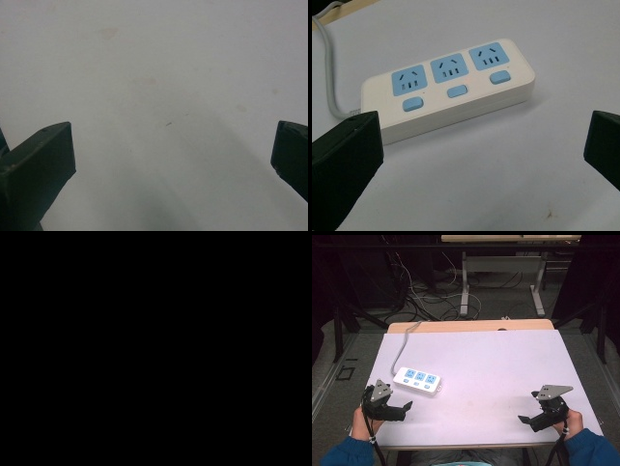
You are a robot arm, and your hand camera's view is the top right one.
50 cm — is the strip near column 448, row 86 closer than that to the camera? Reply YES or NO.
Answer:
YES.
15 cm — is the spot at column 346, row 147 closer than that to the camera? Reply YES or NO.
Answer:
YES.
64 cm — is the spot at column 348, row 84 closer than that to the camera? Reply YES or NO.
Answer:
YES.
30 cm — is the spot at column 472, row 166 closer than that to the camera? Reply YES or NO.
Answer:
YES.
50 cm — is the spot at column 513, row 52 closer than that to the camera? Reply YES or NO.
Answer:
YES.
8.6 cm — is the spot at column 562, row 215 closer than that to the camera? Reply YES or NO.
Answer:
NO.
